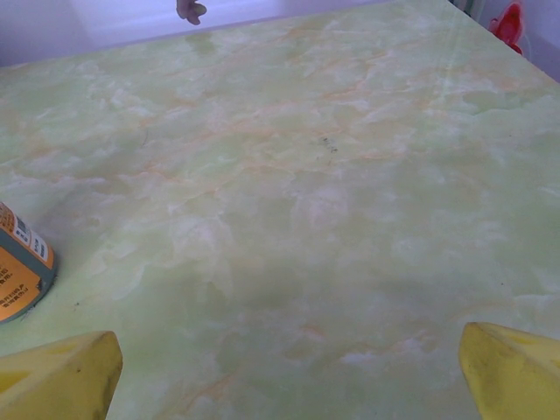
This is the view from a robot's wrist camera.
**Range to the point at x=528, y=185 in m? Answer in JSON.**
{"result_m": 0.196}

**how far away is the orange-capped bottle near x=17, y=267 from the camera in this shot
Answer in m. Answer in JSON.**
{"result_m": 0.162}

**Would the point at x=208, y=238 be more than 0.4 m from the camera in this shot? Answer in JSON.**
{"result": false}

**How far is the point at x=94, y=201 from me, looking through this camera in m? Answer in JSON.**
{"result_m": 0.220}

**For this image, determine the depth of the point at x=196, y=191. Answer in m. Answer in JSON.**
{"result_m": 0.218}

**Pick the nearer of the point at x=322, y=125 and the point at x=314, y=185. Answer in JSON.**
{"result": "point at x=314, y=185"}

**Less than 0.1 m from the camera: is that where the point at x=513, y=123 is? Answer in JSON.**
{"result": false}

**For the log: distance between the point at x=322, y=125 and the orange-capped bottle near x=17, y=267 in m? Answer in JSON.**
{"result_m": 0.200}

